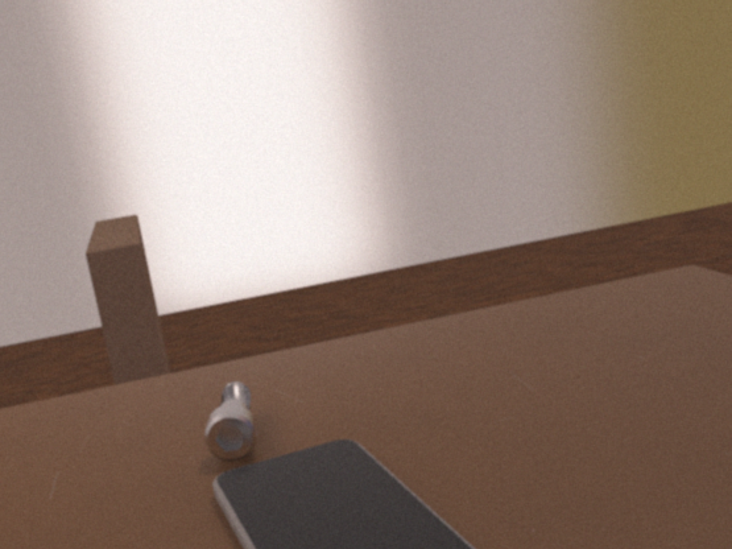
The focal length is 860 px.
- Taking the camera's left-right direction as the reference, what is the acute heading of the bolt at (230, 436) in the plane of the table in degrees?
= 85
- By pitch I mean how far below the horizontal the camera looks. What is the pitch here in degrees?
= 13
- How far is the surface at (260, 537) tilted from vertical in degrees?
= 90
